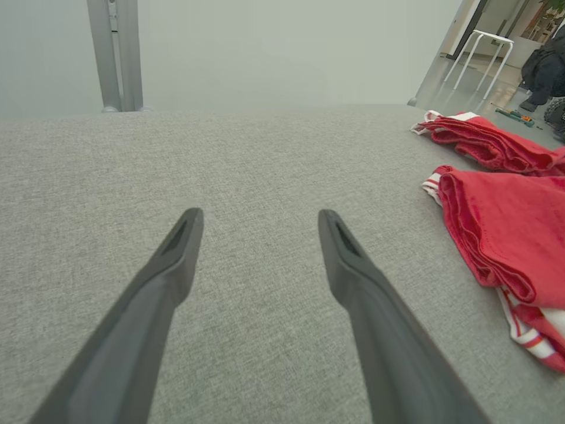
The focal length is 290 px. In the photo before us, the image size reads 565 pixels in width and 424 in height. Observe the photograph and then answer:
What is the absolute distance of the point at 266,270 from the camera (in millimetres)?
174

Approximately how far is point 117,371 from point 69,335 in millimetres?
95

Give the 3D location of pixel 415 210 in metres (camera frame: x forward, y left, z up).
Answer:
(0.263, -0.117, 0.002)

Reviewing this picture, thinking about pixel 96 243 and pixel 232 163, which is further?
pixel 232 163

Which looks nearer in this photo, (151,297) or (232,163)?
(151,297)

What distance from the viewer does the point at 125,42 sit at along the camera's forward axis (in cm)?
48.4

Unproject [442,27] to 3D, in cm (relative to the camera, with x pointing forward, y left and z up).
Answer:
(91.4, -50.6, 58.4)

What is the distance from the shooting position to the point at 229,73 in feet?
2.062

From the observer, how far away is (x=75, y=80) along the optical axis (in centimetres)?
48.5

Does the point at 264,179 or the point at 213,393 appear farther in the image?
the point at 264,179

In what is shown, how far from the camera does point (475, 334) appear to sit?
0.612 feet

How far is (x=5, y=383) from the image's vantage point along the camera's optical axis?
101 millimetres

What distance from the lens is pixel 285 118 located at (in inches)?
14.39

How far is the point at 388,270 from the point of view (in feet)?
0.661

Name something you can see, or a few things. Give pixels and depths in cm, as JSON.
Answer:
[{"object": "garment", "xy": [541, 248], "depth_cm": 22.8}]

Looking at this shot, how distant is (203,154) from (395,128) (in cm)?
29.7

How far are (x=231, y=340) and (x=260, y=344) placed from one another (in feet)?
0.049

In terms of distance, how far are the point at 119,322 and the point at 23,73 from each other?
2.039 feet
